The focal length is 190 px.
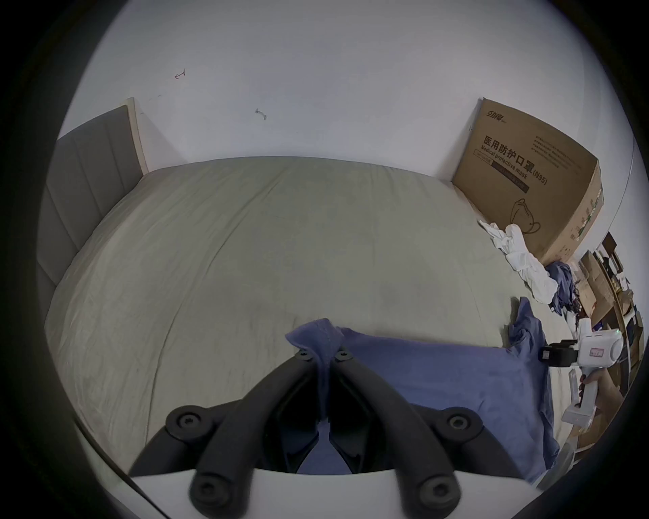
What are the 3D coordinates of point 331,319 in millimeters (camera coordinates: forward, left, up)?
(251, -8, -81)

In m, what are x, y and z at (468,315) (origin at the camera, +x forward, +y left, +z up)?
(0.276, -0.260, -0.100)

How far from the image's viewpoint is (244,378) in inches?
7.18

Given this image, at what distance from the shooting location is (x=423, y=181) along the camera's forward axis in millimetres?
684

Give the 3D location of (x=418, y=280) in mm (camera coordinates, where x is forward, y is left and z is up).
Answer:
(318, -168, -36)

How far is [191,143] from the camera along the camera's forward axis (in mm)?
566

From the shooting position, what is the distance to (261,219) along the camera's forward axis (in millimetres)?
377

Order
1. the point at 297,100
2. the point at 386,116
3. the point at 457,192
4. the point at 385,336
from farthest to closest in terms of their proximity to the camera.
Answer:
the point at 457,192, the point at 386,116, the point at 297,100, the point at 385,336

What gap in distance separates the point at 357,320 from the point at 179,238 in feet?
1.20

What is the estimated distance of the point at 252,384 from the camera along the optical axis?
0.18m

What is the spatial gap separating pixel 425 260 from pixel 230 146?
0.78 metres

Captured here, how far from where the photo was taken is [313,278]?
293 mm

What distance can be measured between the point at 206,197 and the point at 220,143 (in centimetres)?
36.9

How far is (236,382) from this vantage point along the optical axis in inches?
6.97

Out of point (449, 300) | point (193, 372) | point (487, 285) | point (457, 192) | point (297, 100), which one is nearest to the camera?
point (193, 372)

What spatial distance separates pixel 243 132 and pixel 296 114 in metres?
0.22

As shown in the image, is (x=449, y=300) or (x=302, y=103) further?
(x=302, y=103)

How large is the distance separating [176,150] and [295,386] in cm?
95.5

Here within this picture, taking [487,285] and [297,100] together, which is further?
[297,100]

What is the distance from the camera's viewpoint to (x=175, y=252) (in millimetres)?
290

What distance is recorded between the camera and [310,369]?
0.260 feet

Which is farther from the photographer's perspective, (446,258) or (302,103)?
(302,103)

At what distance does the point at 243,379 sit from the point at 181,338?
0.346ft
